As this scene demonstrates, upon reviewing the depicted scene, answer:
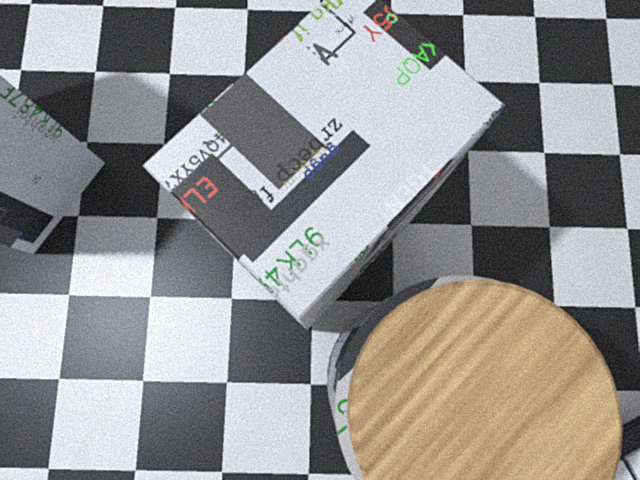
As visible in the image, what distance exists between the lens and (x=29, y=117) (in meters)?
0.237

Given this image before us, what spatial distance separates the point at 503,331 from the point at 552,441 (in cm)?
3.4

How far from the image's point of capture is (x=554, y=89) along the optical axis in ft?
1.075

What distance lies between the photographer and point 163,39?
1.088 feet

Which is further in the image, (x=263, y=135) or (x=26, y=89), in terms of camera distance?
(x=26, y=89)

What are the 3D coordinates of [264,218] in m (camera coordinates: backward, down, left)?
(-0.148, -0.006, 0.016)

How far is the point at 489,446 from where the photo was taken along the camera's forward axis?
5.74 inches

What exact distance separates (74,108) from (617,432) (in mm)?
332

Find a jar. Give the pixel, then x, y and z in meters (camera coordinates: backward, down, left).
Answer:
[472,388], at (-0.149, 0.044, -0.045)

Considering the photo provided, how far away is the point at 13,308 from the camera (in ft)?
0.973

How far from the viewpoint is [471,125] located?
0.154 m

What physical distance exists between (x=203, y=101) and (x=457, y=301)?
233mm

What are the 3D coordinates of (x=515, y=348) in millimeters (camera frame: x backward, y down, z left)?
(-151, 33, -59)

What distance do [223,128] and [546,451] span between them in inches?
5.31

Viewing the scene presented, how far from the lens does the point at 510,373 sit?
15.0 centimetres

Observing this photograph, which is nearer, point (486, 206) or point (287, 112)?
point (287, 112)

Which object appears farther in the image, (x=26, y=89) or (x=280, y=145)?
(x=26, y=89)

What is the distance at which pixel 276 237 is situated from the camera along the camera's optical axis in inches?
5.79
